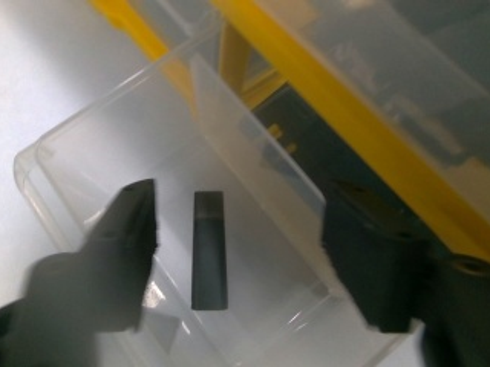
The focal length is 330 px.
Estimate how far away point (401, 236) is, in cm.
6.9
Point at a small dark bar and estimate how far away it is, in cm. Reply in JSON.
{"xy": [209, 248], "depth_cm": 17.2}
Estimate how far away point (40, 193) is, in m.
0.212
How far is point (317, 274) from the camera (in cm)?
19.6
